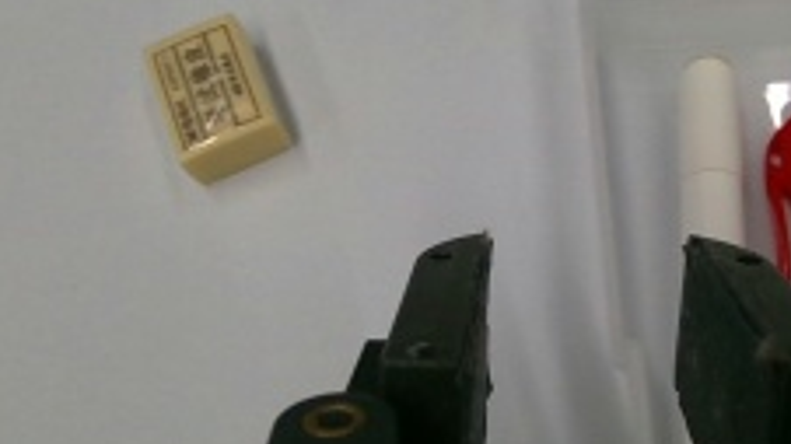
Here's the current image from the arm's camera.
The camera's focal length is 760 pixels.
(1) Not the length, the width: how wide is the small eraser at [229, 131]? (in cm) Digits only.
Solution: 2.3
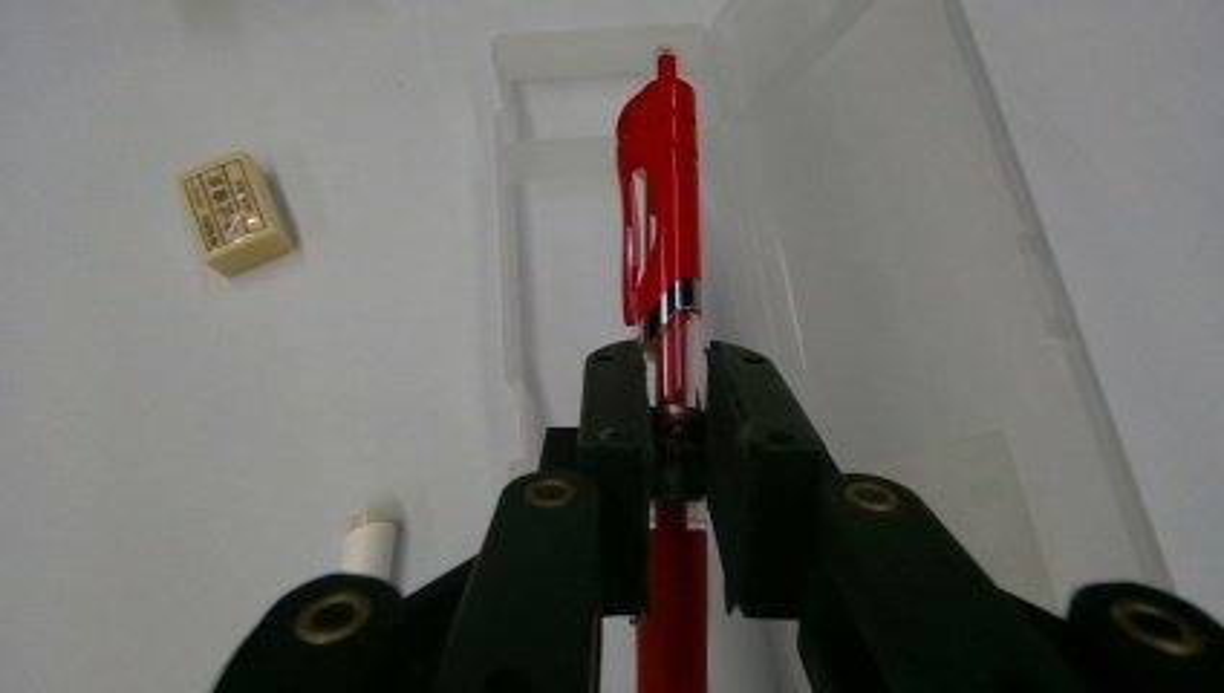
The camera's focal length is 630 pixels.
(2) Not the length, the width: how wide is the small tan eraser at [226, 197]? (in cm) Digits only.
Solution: 2.3
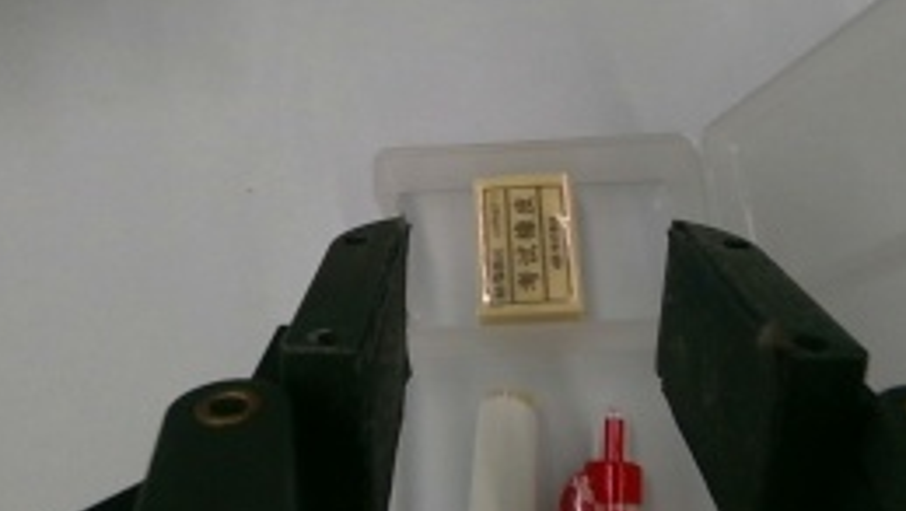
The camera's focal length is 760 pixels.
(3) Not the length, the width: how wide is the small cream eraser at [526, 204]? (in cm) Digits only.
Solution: 2.0
